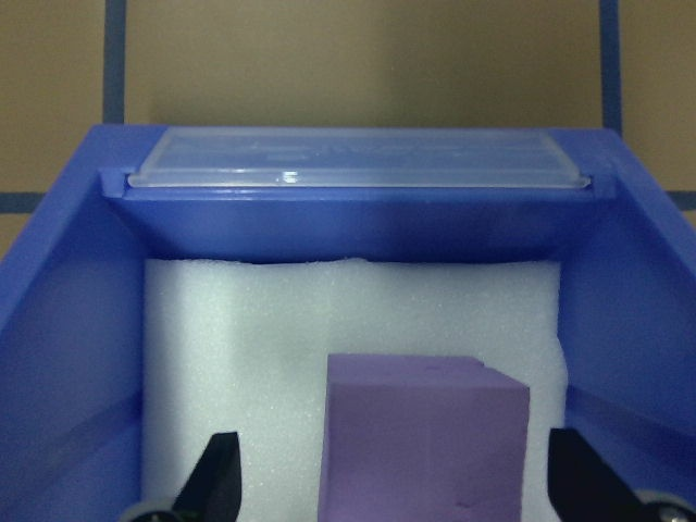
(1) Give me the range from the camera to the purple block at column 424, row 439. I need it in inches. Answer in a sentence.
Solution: The purple block at column 424, row 439 is at a depth of 5.7 in.
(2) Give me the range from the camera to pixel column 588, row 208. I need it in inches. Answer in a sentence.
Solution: Pixel column 588, row 208 is at a depth of 7.0 in.
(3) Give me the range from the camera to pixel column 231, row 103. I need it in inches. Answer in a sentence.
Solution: Pixel column 231, row 103 is at a depth of 9.3 in.
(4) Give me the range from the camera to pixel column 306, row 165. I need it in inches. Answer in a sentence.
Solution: Pixel column 306, row 165 is at a depth of 6.9 in.
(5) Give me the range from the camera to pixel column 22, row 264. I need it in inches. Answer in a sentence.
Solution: Pixel column 22, row 264 is at a depth of 5.2 in.
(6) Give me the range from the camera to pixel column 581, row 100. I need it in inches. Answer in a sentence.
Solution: Pixel column 581, row 100 is at a depth of 9.6 in.
